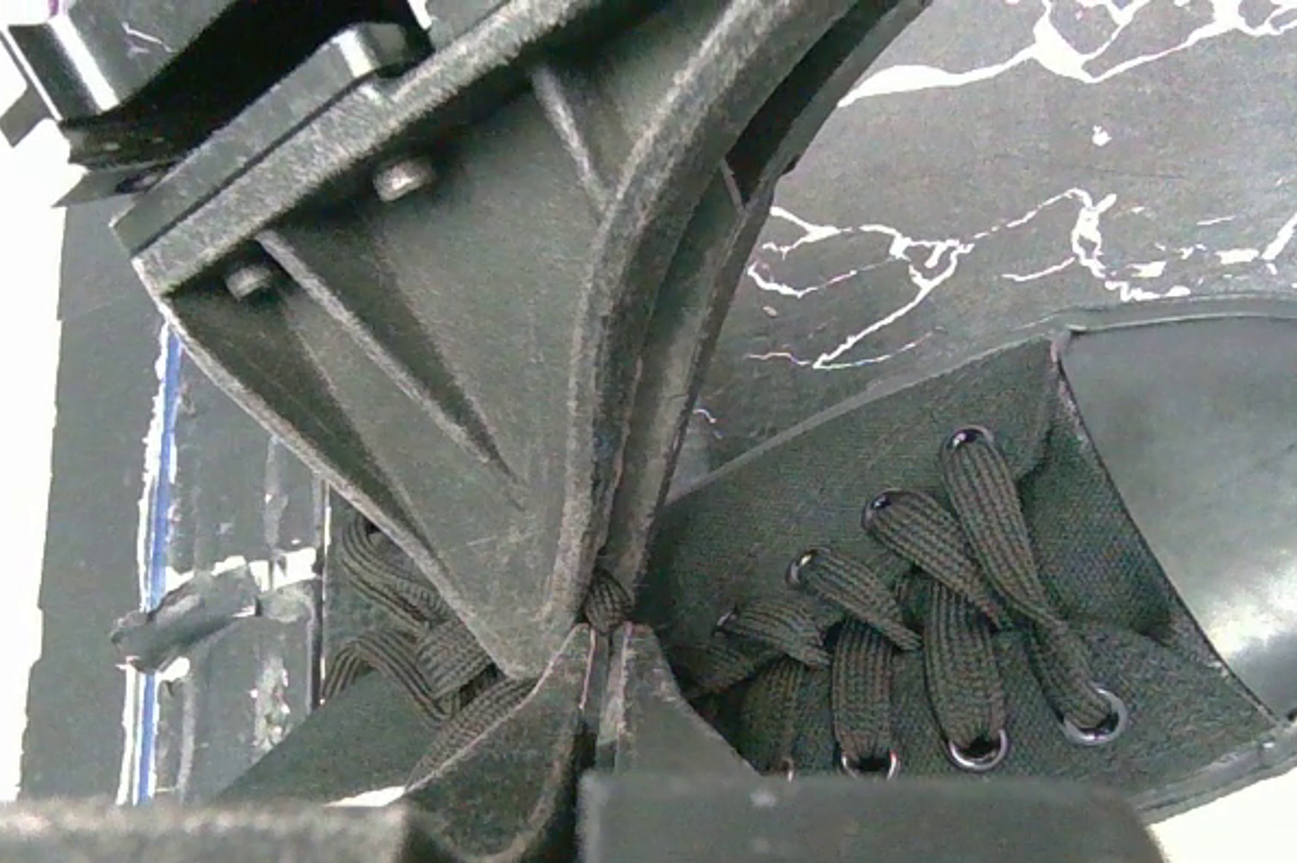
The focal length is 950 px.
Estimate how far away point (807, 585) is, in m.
0.16
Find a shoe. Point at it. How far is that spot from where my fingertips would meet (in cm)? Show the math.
Where the fingertips would meet: pixel (609, 645), depth ≈ 14.9 cm
Shoe: pixel (1097, 565), depth ≈ 14.3 cm
Forward = object depth - fingertip depth = 14.3 - 14.9 = -0.6 cm
Right of the fingertips ≈ 7.4 cm
Down from the fingertips ≈ -1.3 cm
Straight-line distance = sqrt(forward^2 + right^2 + down^2) = sqrt((-0.6)^2 + 7.4^2 + (-1.3)^2) = 7.5 cm
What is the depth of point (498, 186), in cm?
10.7
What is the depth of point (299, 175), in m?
0.10
